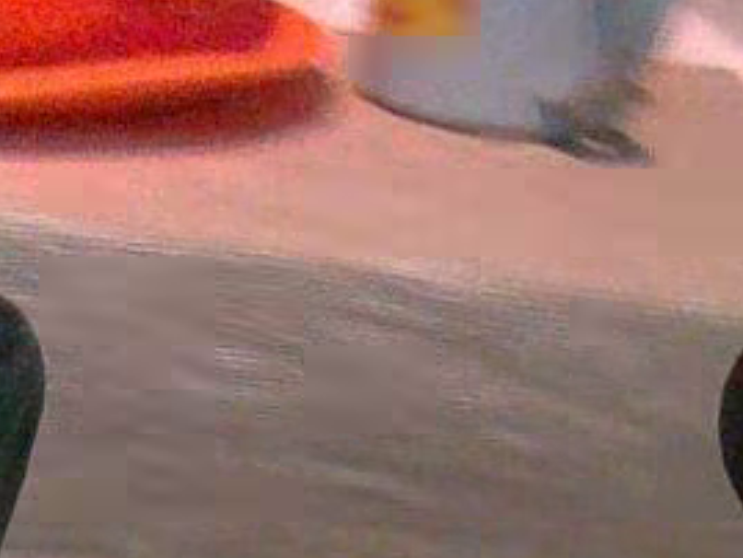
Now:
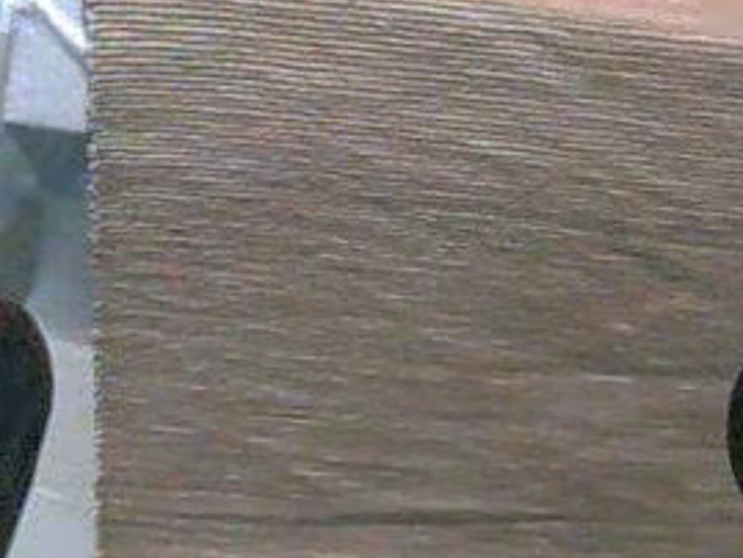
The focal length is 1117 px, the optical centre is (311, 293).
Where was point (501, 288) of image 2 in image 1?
out of view
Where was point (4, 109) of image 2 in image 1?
out of view
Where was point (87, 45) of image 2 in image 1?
out of view
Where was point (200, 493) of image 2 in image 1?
out of view
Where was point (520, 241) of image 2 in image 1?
out of view
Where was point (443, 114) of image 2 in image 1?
out of view
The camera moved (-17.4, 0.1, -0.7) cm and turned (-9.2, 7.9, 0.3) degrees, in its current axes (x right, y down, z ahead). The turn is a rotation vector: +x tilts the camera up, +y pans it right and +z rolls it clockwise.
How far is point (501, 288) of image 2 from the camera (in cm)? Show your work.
In image 1: out of view, so can't triangulate
Depth by eye ≈ 22.6 cm
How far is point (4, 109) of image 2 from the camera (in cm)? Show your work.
In image 1: out of view, so can't triangulate
Depth by eye ≈ 19.9 cm
